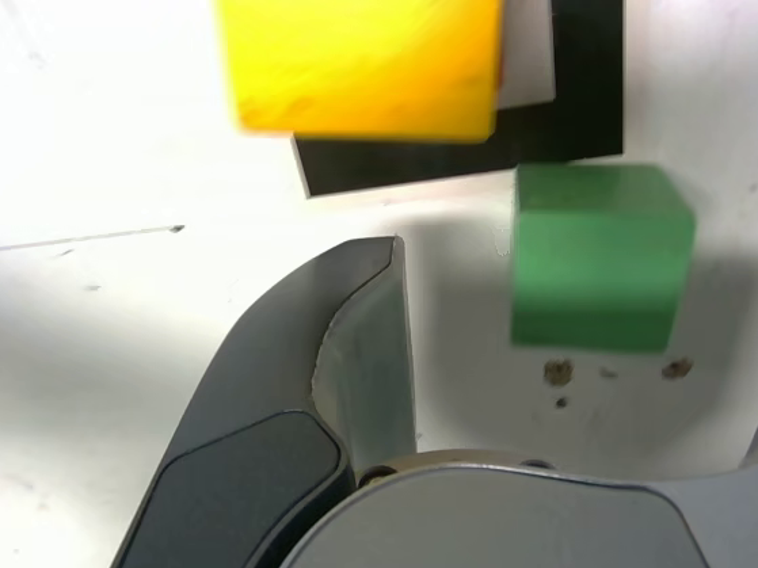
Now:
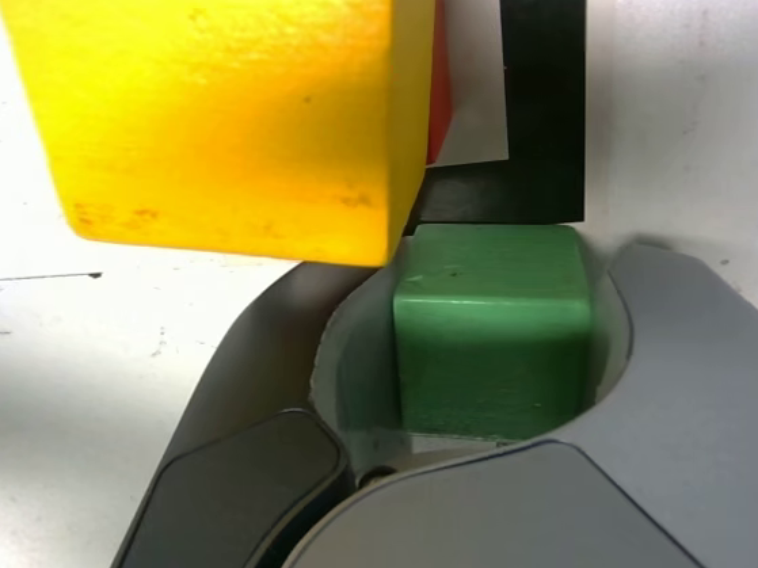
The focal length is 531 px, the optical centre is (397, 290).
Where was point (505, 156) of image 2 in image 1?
[552, 97]
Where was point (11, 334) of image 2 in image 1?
[98, 289]
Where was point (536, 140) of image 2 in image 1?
[579, 81]
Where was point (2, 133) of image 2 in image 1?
[101, 100]
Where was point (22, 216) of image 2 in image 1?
[114, 176]
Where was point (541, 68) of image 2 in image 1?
[583, 15]
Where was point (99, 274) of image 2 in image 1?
[181, 227]
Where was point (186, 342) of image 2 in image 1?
[257, 289]
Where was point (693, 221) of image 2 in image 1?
[723, 150]
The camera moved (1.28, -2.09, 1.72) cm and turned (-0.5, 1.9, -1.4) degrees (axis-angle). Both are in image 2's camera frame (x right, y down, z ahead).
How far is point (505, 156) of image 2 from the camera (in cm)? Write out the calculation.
Match in image 1: (552, 97)
Lens distortion: small
Without the rotation = (552, 97) rotated by (0.5, -1.9, 1.4) degrees = (538, 97)
Shift in y = 97 − 156 = -59 px
Pixels from centre = 97 − 290 = -193 px
Depth = (focal length × move down − pixels from centre × move ahead) / shift = (531 × (-2.09) − (-193) × 1.72) / (-59) = (-1109.79 − (-331.96)) / (-59) = -777.83 / (-59) = 13.2 cm
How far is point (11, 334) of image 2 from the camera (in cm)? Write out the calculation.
Match in image 1: (98, 289)
Lens distortion: small
Without the rotation = (98, 289) rotated by (0.5, -1.9, 1.4) degrees = (74, 277)
Shift in x = 74 − 11 = 63 px
Pixels from centre = 74 − 397 = -323 px
Depth = (focal length × move right − pixels from centre × move ahead) / shift = (531 × 1.28 − (-323) × 1.72) / 63 = (679.68 − (-555.56)) / 63 = 1235.24 / 63 = 19.6 cm
